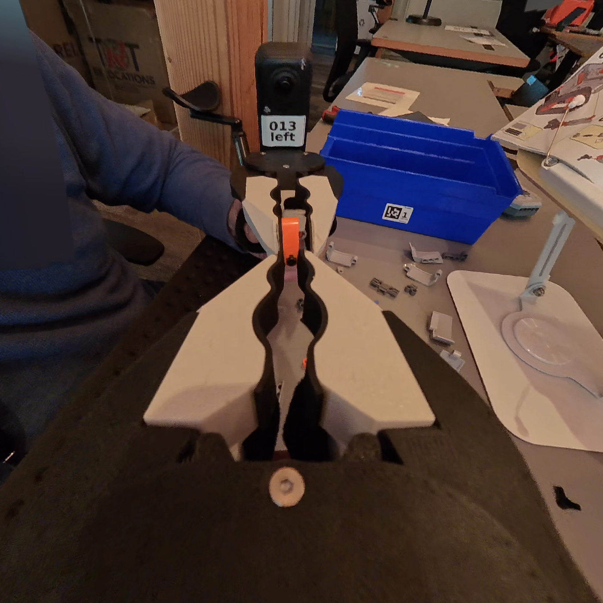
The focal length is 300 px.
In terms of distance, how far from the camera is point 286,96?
234mm

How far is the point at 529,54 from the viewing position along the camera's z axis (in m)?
3.71

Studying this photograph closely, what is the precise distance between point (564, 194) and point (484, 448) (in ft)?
1.04

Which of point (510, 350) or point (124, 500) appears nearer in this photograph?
point (124, 500)

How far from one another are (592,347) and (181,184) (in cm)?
55.6

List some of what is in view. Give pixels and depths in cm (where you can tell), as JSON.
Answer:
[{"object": "grey table", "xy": [398, 308]}, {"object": "open instruction booklet", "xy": [587, 128], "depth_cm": 27.2}, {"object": "grey beam", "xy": [296, 213]}, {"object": "blue bin", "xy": [419, 188], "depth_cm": 42.1}, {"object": "white magnifier stand", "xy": [549, 349], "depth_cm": 35.3}]

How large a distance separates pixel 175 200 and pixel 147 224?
4.746 feet

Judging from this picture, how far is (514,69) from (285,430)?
2.10m

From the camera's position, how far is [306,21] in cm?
427.2

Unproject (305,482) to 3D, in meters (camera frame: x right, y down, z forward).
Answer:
(0.000, 0.031, 0.053)

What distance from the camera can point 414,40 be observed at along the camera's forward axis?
1.48m

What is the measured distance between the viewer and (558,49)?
3990 mm

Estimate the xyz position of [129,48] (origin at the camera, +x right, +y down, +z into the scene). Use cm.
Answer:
(-135.0, -198.6, 212.5)

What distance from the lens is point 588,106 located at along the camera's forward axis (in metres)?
0.29

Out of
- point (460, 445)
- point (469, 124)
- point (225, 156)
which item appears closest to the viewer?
point (460, 445)

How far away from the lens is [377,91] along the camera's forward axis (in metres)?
1.08

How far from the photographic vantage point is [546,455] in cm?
29.2

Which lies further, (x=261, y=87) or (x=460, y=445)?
(x=261, y=87)
